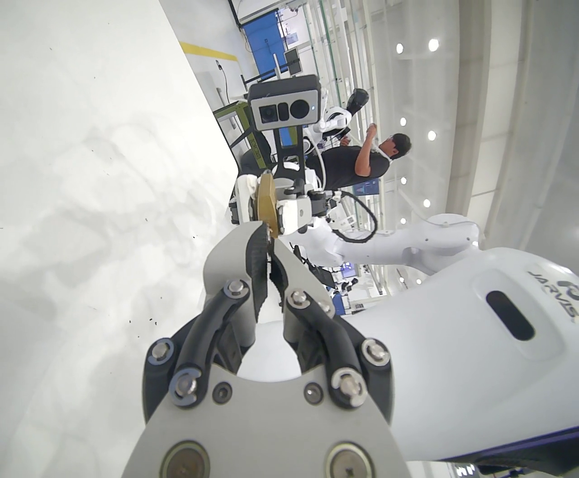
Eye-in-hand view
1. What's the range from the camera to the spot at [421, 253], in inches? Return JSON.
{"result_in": 18.9}
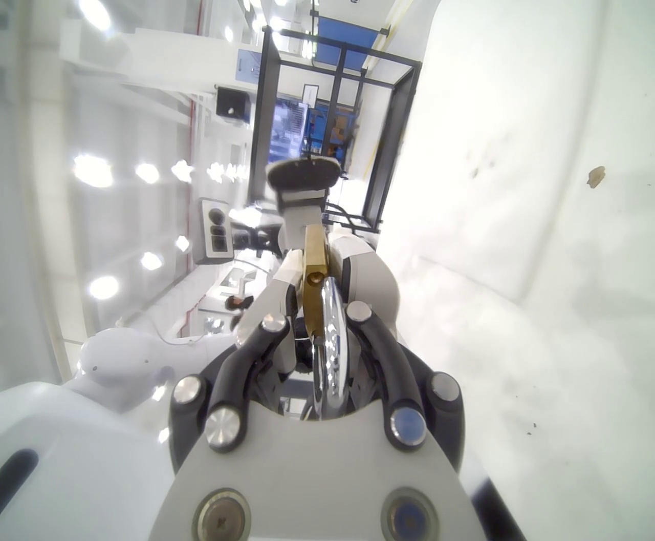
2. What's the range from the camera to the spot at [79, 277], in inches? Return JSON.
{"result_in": 134.5}
